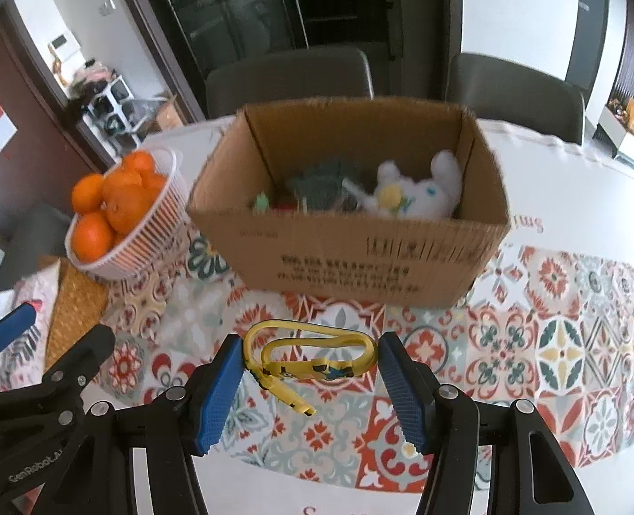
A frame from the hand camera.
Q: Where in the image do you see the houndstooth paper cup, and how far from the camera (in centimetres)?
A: This image doesn't seem to have a houndstooth paper cup in it.
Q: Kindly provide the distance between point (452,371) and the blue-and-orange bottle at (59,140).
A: I can't tell, because I don't see any blue-and-orange bottle.
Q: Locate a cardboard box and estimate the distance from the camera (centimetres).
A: (351,249), 19.7 centimetres
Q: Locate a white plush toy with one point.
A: (414,195)
